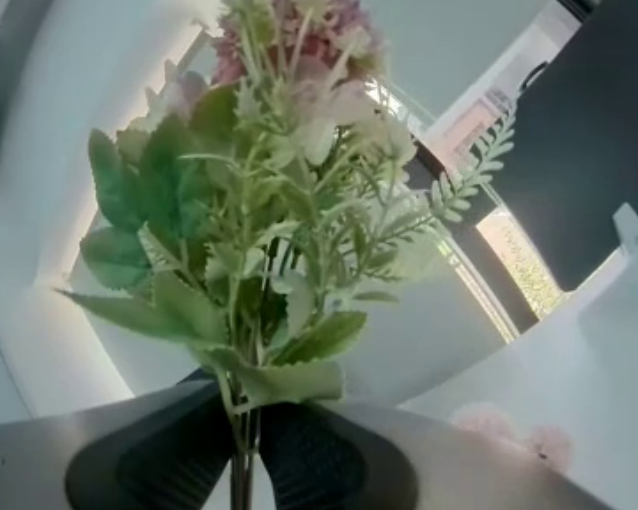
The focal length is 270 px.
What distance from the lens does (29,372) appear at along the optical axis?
0.61 meters

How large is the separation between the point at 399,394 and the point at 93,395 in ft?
3.77

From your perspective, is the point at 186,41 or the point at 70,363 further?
the point at 70,363

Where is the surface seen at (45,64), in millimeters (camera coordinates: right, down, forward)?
(-1086, -821, 588)

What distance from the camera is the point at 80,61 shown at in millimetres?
525

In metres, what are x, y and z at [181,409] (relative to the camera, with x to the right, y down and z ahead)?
(-0.039, 0.048, 0.067)

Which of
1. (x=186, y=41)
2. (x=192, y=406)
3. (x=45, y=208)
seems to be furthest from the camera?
(x=45, y=208)

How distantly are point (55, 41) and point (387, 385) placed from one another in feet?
5.41

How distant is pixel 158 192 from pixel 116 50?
82.3cm

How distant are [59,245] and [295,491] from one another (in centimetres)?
125.3

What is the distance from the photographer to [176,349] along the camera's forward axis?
76.5cm

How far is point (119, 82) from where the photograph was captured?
0.52m

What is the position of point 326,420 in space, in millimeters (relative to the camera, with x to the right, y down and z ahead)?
(4, 47, 70)

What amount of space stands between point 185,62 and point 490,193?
85.3cm

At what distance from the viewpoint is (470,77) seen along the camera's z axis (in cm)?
47.9

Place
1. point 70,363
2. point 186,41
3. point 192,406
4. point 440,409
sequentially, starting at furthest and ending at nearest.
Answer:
1. point 70,363
2. point 186,41
3. point 440,409
4. point 192,406

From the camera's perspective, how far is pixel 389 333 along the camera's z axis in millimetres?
572

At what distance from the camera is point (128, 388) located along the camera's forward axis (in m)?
0.91

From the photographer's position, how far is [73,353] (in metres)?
0.81

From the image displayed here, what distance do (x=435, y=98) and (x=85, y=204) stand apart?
1140 millimetres

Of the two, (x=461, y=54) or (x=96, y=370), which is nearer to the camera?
(x=461, y=54)

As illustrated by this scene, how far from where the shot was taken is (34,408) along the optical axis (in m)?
0.57

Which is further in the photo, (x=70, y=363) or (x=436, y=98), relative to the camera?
(x=70, y=363)
